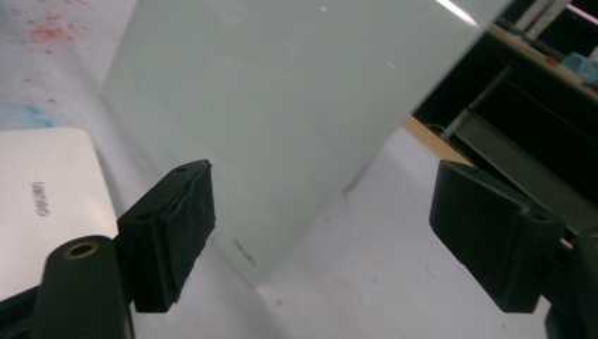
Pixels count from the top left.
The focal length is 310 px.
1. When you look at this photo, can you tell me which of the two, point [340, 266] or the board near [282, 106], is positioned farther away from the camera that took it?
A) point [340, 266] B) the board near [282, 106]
A
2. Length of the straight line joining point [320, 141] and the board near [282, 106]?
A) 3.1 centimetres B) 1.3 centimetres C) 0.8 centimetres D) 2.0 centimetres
A
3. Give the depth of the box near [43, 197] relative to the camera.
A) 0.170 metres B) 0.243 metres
A
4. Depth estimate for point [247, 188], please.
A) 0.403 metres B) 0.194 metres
B
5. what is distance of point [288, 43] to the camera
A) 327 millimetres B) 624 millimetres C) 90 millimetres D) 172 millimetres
D
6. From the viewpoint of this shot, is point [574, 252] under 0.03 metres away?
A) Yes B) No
B
